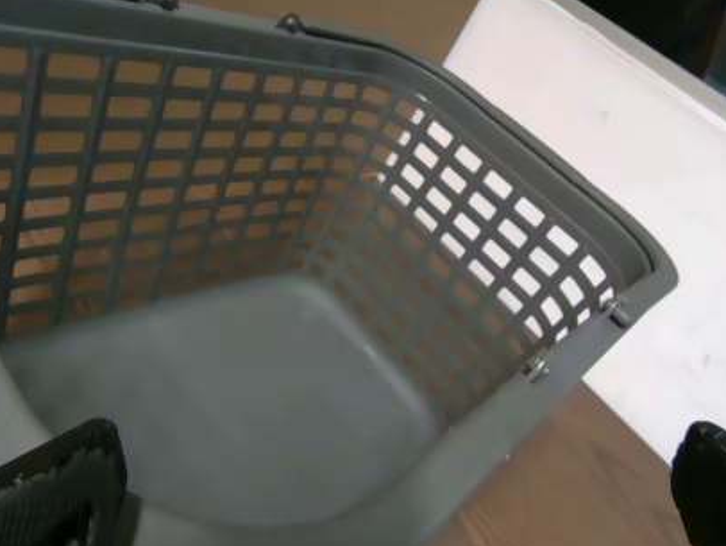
how far do the fingers have to go forward to get to the grey basket at (571, 230)
Estimated 33.7cm.

how far sideways is the grey basket at (571, 230) from the tool tip
For the grey basket at (571, 230): 13.5cm to the right.

